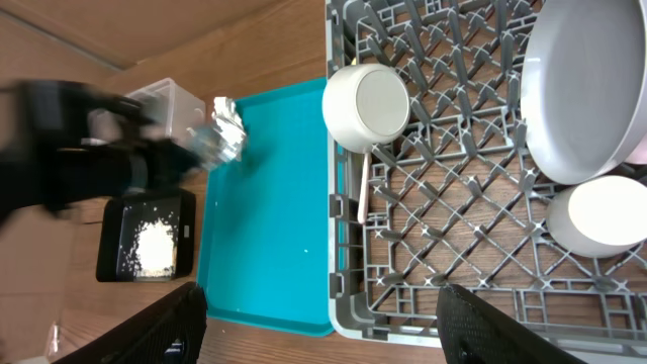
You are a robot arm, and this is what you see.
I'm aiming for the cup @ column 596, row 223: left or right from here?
That's right.
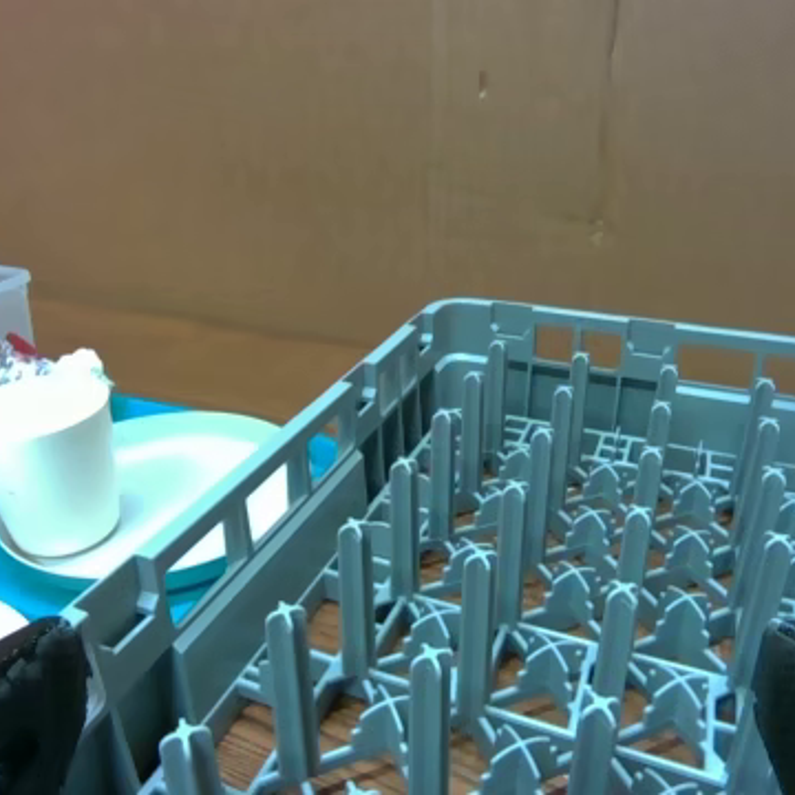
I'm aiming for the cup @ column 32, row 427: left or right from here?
That's left.
